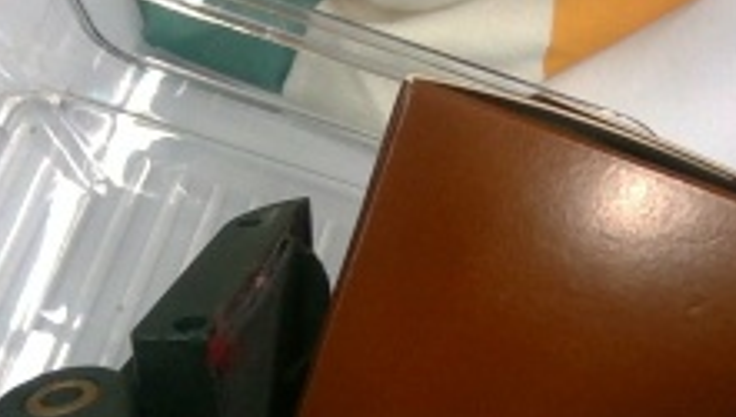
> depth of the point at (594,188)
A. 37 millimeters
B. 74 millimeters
B
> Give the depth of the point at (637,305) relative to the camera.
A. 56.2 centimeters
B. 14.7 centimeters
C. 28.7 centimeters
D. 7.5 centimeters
D
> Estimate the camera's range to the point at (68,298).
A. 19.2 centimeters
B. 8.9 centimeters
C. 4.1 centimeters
A
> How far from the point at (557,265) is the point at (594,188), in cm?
0.9 centimeters
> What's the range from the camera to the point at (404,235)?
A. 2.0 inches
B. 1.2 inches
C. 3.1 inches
C
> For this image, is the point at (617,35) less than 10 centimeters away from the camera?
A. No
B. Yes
A
